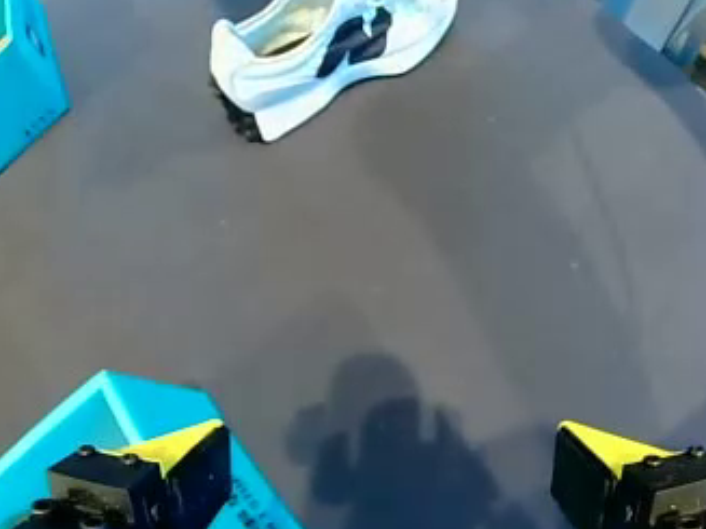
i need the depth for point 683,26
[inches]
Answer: Somewhere near 25.5 in.
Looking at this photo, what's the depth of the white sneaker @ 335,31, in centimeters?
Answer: It's about 37.0 cm away.
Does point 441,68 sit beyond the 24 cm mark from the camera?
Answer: yes
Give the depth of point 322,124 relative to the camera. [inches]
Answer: Point 322,124 sits about 17.2 in away.
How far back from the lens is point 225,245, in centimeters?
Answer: Looks like 40.2 cm.
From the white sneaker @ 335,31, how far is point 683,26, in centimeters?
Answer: Around 77.8 cm.
